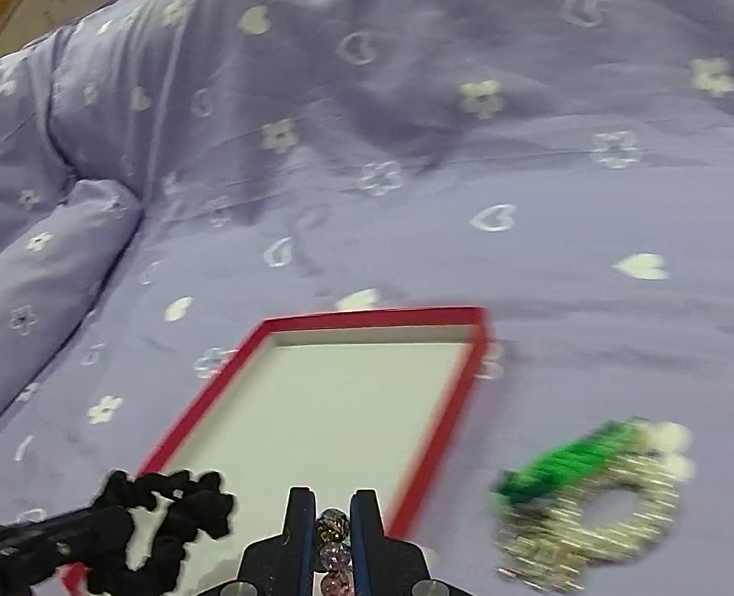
(1) Depth-wise, the surface at <373, 539> or the scrunchie at <164, 537>: which comes first? Tell me briefly.
Solution: The surface at <373, 539>, it seems.
(2) Depth ordering question: the surface at <231, 490> in front of the surface at <291, 537> relative to the camera? Reply YES or NO.
Solution: NO.
(3) How far away from the viewer does the surface at <167, 554> sit? Give it in m. No need to be exact. Tell me briefly.
Solution: About 0.17 meters.
(4) Give me the range from the camera to the surface at <244, 11>. Give it in m. No need to be exact. Tell me briefly.
Solution: I'd estimate 0.49 meters.
(5) Quick one: depth of the surface at <393, 514>? Give it in m. No need to be exact. Tell me briefly.
Solution: About 0.21 meters.
(6) I'm wondering how far the scrunchie at <164, 537> is from the surface at <373, 539>. Give it in m. No need to be exact. Tell me briefly.
Solution: roughly 0.14 meters
(7) How far into the scene is the surface at <309, 298>, counting from the camera? Give it in m. No need to be exact. Tell me briefly.
Solution: Roughly 0.45 meters from the viewpoint.
